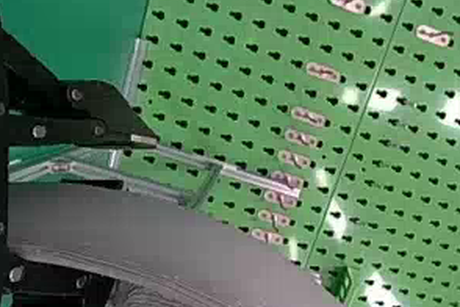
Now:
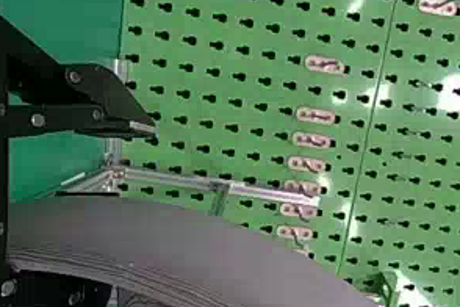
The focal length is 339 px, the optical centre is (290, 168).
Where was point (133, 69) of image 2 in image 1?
[151, 50]
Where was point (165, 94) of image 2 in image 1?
[176, 76]
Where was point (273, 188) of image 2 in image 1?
[260, 175]
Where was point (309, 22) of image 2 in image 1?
[314, 32]
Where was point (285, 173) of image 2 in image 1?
[274, 163]
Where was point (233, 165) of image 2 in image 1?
[229, 149]
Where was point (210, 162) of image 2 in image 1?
[208, 143]
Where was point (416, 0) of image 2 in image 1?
[415, 27]
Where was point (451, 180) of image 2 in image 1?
[422, 193]
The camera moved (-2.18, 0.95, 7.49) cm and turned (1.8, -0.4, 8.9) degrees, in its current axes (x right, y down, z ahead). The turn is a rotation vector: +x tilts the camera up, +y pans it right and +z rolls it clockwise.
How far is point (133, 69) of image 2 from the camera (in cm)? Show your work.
Match in image 1: (151, 50)
Lens distortion: small
Corrected for the turn = (151, 50) rotated by (-1.8, 0.4, -8.9) degrees = (139, 84)
Disparity in y = 84 - 69 = 15 px
Pixels from centre = 84 - 168 = -84 px
Depth = (focal length · move down - pixels from centre · move ahead) / disparity = (339 · 0.95 - (-84) · 7.49) / 15 = (322.05 - (-629.16)) / 15 = 951.21 / 15 = 63.4 cm
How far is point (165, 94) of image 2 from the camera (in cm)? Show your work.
Match in image 1: (176, 76)
Lens distortion: small
Corrected for the turn = (176, 76) rotated by (-1.8, 0.4, -8.9) degrees = (168, 106)
Disparity in y = 106 - 94 = 12 px
Pixels from centre = 106 - 168 = -62 px
Depth = (focal length · move down - pixels from centre · move ahead) / disparity = (339 · 0.95 - (-62) · 7.49) / 12 = (322.05 - (-464.38)) / 12 = 786.43 / 12 = 65.5 cm
